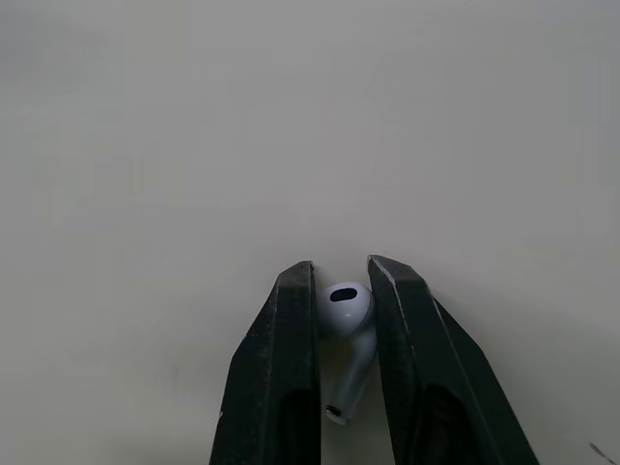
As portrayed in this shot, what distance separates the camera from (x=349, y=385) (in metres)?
0.085

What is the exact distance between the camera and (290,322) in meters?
0.069

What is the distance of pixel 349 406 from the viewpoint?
0.085 m

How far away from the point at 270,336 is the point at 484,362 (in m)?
0.038

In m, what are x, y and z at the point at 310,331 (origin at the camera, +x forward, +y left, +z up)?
(0.067, 0.000, -0.017)

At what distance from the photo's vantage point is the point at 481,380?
2.44 inches

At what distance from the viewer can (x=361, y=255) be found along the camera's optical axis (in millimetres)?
107

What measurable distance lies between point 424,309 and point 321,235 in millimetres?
46

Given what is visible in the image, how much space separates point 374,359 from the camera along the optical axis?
88 millimetres

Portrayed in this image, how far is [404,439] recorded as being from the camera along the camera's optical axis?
66 mm

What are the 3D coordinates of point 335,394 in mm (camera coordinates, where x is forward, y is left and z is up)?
(85, -5, -36)

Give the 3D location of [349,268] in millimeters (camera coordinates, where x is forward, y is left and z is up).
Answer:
(106, -10, -9)

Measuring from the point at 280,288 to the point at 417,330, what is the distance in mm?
28

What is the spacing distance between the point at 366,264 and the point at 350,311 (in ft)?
0.074

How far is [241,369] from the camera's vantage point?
0.214ft

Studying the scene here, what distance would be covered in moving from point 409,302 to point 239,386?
3.4 centimetres

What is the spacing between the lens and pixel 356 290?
8.9 cm

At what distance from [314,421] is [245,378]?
0.54 inches
